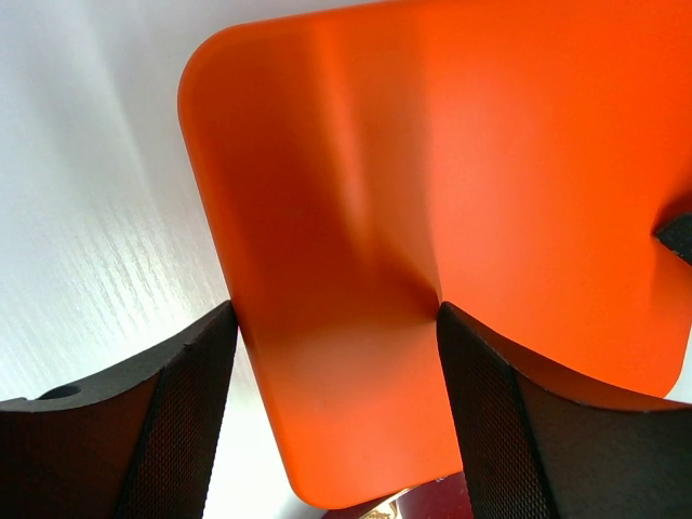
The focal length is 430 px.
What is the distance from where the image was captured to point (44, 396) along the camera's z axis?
7.8 cm

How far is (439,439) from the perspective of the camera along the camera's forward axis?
0.549 ft

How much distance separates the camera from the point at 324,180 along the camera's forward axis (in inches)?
4.85

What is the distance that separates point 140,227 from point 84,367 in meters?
0.07

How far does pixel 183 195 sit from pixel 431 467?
5.97 inches

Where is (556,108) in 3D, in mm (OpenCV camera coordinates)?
(65, -48, 131)

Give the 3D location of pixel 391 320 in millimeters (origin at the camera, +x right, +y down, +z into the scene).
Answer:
(15, 20, 144)

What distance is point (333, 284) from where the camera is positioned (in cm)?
13.6

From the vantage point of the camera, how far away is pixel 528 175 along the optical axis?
13.7cm

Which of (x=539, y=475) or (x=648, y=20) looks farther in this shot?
(x=648, y=20)

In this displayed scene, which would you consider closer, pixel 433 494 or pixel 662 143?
pixel 662 143

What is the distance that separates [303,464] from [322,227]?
3.55 inches

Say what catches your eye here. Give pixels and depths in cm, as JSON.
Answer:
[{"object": "orange wall", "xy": [324, 378], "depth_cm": 14.6}]

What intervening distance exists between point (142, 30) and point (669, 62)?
18.1 cm

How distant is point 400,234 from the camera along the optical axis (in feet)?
0.44

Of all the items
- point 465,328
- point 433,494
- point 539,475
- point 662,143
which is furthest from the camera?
point 433,494

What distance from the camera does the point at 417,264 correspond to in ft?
0.46

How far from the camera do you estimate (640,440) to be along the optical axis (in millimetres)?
50
